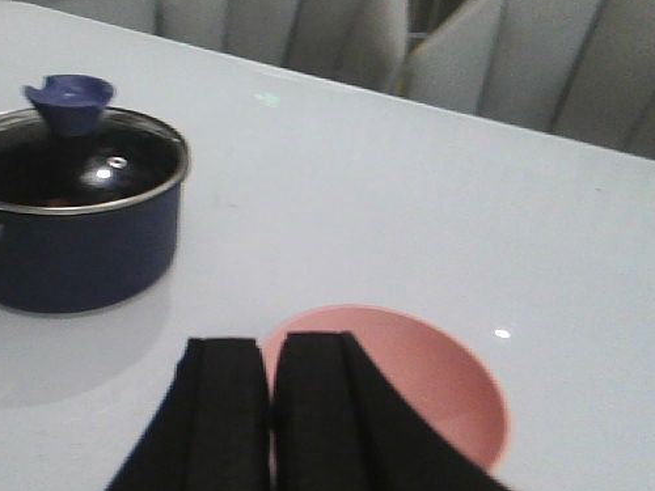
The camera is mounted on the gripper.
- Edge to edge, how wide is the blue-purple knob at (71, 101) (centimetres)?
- I'd put it at 4.7 cm.
